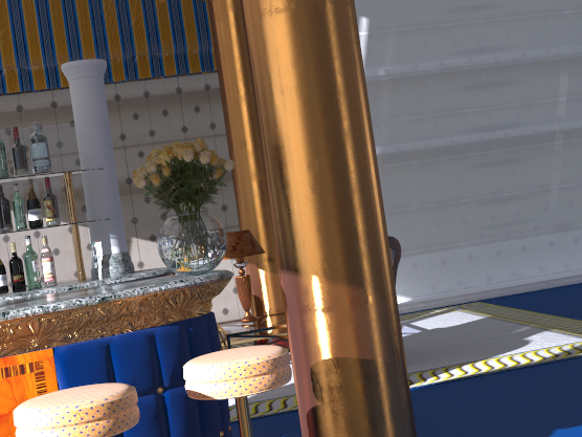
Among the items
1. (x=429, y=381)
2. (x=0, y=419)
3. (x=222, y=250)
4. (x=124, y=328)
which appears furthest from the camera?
(x=429, y=381)

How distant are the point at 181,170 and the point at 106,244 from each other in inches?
47.0

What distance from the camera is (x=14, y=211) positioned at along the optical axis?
15.0 feet

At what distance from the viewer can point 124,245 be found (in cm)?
489

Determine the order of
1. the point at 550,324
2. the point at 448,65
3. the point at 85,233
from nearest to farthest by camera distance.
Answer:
the point at 85,233
the point at 550,324
the point at 448,65

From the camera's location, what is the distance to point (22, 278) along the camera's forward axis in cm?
459

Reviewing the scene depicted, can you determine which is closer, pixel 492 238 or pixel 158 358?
pixel 158 358

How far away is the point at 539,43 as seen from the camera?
10.7 meters

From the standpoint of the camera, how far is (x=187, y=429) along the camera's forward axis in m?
3.69

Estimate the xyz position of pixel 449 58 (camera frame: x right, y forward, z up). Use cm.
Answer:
(180, 1046, 182)

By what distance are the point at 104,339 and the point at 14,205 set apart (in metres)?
1.33

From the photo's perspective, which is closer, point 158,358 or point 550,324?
point 158,358

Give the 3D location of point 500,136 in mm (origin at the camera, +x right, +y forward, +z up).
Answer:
(2406, 10564, 936)

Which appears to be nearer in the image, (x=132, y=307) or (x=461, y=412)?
(x=132, y=307)

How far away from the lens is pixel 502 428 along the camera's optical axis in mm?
4835

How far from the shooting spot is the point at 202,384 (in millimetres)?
3271

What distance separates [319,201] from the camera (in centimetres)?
386

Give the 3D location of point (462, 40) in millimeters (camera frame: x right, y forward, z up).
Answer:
(1951, 10496, 2030)

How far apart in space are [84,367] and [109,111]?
267 inches

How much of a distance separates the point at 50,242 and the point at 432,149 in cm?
637

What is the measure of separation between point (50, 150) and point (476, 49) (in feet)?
22.4

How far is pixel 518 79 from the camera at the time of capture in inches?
418

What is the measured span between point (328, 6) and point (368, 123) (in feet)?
1.72
